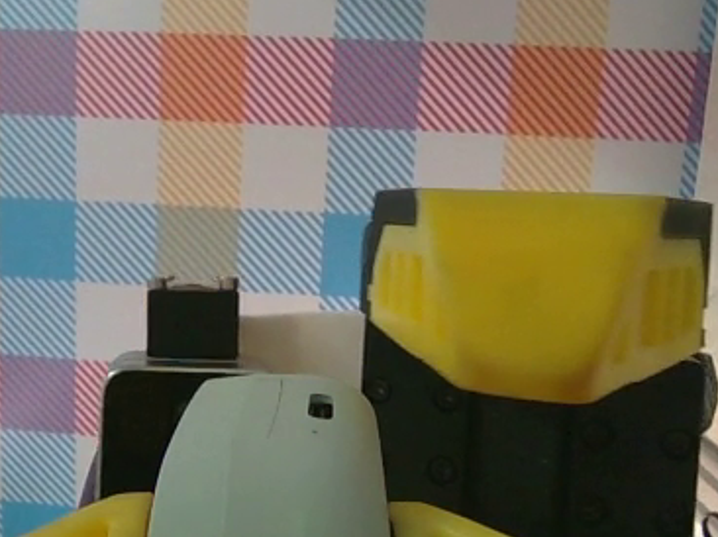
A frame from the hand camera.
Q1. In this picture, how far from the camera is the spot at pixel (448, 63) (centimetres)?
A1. 77.5

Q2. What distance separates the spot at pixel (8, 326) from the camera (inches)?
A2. 31.8

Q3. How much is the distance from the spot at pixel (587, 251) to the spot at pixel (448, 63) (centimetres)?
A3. 70.5

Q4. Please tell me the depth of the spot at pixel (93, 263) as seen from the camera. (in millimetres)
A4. 798

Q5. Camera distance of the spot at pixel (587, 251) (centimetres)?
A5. 10.2

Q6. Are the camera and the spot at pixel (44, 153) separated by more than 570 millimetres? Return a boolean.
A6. true

